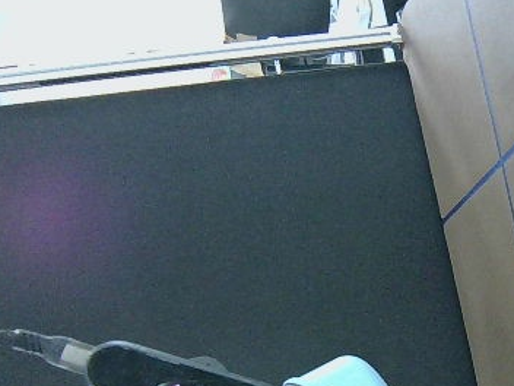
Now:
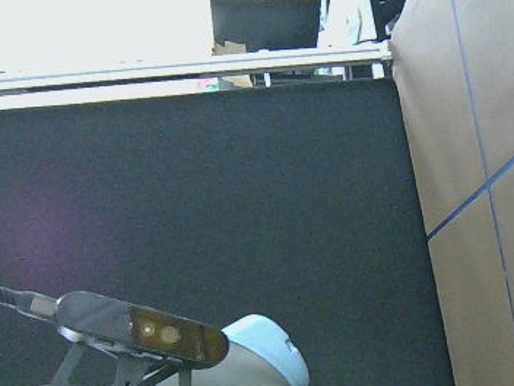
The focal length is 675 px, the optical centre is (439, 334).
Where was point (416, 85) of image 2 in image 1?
[427, 67]
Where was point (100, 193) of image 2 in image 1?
[114, 186]
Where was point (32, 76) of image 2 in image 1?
[44, 71]
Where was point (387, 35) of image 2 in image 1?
[398, 20]
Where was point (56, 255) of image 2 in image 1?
[73, 248]
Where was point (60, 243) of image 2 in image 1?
[77, 237]
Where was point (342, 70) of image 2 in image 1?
[353, 56]
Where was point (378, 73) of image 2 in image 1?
[390, 57]
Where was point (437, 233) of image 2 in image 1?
[452, 215]
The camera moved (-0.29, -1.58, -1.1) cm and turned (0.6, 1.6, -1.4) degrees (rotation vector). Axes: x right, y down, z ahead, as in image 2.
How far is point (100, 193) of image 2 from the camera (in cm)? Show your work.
Same point in image 1: (114, 186)
Lens distortion: small
Corrected for the turn = (114, 186) rotated by (-0.6, -1.6, 1.4) degrees = (95, 183)
Shift in y = 183 − 193 = -10 px
Pixels from centre = 183 − 334 = -151 px
Depth = (focal length × move down − pixels from centre × move ahead) ÷ shift = (675 × (-1.58) − (-151) × (-1.1)) ÷ (-10) = (-1066.5 − 166.1) ÷ (-10) = -1232.6 ÷ (-10) = 123.3 cm
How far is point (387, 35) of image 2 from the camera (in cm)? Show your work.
Same point in image 1: (398, 20)
Lens distortion: small
Corrected for the turn = (398, 20) rotated by (-0.6, -1.6, 1.4) degrees = (387, 27)
Shift in y = 27 − 35 = -8 px, too small to triangulate
Estimated depth ≈ 141.2 cm
